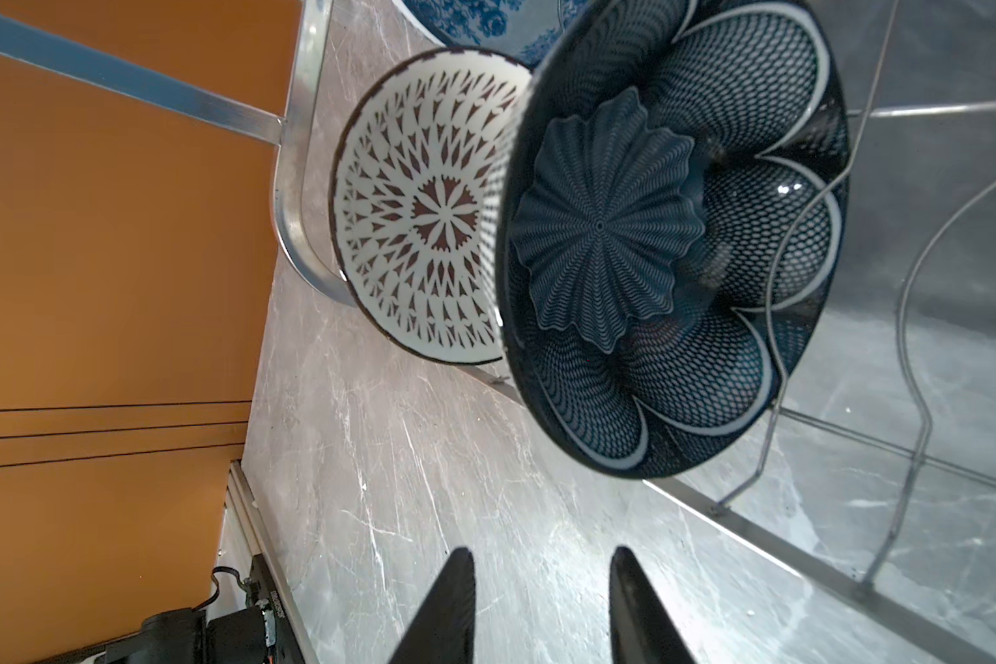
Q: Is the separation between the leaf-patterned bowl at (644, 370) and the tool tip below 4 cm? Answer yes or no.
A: no
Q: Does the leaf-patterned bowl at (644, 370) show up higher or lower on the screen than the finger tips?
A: higher
